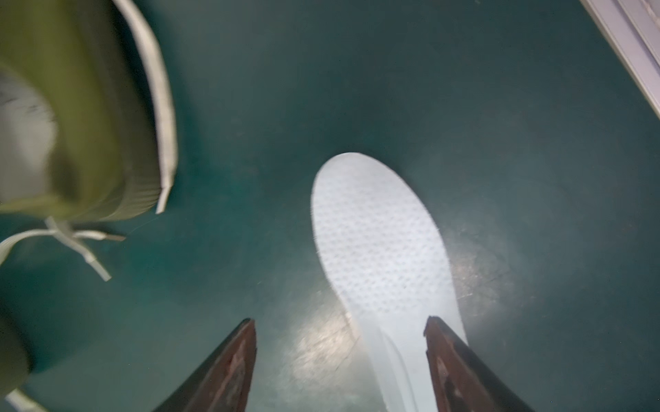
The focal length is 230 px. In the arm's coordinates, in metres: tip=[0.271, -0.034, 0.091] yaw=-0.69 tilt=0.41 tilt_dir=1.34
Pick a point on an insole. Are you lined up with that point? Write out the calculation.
Insole: at (376, 236)
Spot straight below the gripper: (353, 264)
Offset right in the picture ≈ 0.016 m
Offset up in the picture ≈ 0.021 m
Picture right, in the arm's axes = (cos(yaw), sin(yaw)) = (cos(-0.69), sin(-0.69)) = (0.771, -0.637)
Picture up, in the arm's axes = (-sin(yaw), cos(yaw)) = (0.637, 0.771)
Move = offset right * picture right + offset up * picture up = 0.016 * (0.771, -0.637) + 0.021 * (0.637, 0.771) = (0.026, 0.006) m
Target = tip + move = (0.271, -0.034) + (0.026, 0.006) = (0.297, -0.028) m
Length of the move = sqrt(0.026^2 + 0.006^2) = 0.027 m
Lined up (within 0.02 m)? 0.027 >= 0.02, so no
